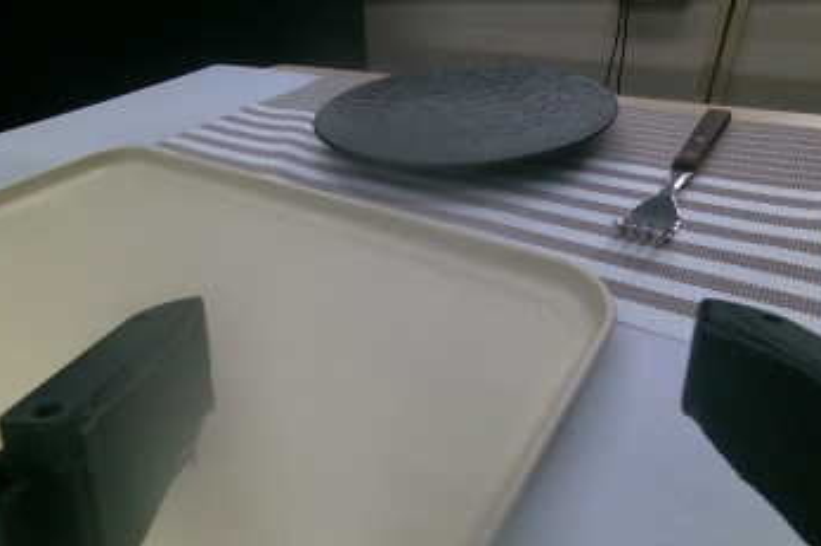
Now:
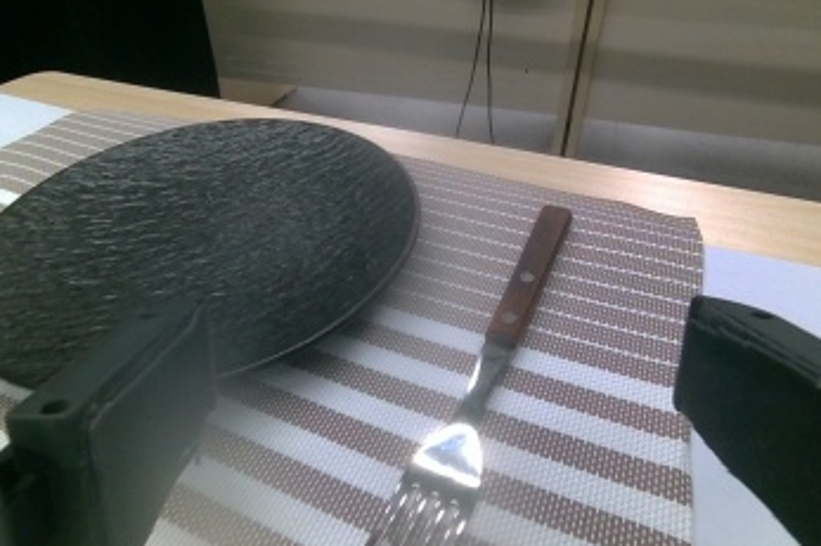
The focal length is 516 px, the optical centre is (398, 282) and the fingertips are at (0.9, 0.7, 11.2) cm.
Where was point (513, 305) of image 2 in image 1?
[691, 148]
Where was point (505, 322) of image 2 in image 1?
[686, 155]
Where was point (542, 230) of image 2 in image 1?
[710, 119]
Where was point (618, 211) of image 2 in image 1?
[769, 125]
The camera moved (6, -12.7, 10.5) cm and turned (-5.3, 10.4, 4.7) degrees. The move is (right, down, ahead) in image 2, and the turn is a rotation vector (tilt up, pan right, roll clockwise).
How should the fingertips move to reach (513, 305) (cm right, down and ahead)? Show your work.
In image 1: (691, 148)
Lens distortion: small
Without the rotation = (691, 148) rotated by (5.3, -10.4, -4.7) degrees = (571, 90)
Parallax in y = 90 - 305 = -215 px
Pixels from centre = 90 - 282 = -192 px
Depth = (focal length × move down - pixels from centre × move ahead) / parallax = (516 × (-12.7) - (-192) × 10.5) / (-215) = (-6553.2 - (-2016)) / (-215) = -4537.2 / (-215) = 21.1 cm
Right of the camera = (x - centre x) × depth / focal length = (513 - 398) × 21.1 / 516 = 4.7 cm
Down from the camera = (y - centre y) × depth / focal length = (305 - 282) × 21.1 / 516 = 0.9 cm
From the fingertips = (right, down, depth) - fingertips = (4.7, 0.9, 21.1) - (0.9, 0.7, 11.2) = (3.8, 0.2, 9.9) cm
Between the fingers? no
